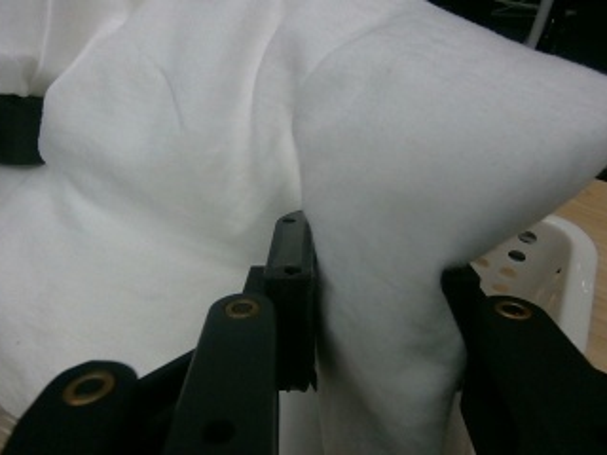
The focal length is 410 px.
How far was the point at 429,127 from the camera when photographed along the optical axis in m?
0.07

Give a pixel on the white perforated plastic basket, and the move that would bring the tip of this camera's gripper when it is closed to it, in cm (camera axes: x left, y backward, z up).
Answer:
[556,260], offset (-11.0, -8.2, -0.9)

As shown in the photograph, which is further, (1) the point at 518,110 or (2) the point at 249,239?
(2) the point at 249,239

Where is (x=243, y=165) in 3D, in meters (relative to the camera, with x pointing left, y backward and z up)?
(0.017, -0.122, 0.018)

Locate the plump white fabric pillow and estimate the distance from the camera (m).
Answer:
(224, 190), 0.124 m

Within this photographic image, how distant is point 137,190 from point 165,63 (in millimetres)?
43

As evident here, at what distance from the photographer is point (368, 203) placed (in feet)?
0.26

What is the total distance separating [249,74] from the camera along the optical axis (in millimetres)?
122

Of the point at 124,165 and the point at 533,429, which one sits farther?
the point at 124,165

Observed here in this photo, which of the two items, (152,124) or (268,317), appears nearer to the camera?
(268,317)

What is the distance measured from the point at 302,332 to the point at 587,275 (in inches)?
6.02

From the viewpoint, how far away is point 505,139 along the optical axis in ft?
0.20

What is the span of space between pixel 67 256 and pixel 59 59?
0.237 ft

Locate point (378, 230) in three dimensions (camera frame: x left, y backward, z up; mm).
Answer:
(-14, -76, -1)

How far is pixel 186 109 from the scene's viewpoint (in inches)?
5.15

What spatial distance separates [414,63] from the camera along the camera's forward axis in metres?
0.08

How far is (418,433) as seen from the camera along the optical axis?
74 millimetres

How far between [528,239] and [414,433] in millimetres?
162

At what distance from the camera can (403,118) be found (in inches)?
2.91
